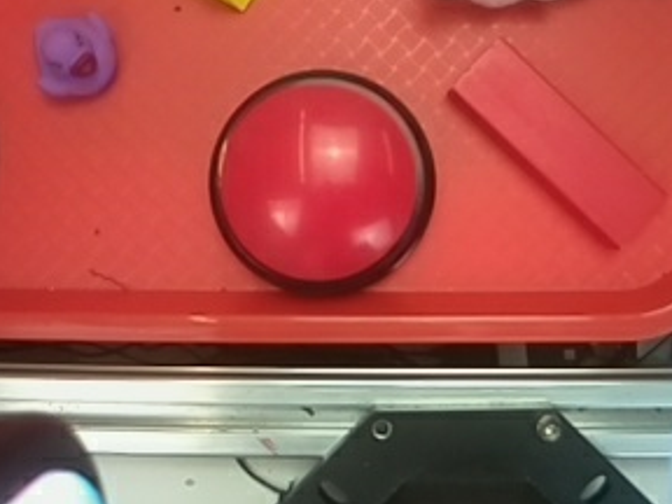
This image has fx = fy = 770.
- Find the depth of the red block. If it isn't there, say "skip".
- I'd say 11.6 in.
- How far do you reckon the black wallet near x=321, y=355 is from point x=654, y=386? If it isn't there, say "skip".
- skip
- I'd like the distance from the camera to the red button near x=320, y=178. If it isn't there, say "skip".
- About 11.0 in from the camera.
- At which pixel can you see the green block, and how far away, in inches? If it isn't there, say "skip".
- skip
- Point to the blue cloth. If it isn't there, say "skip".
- skip
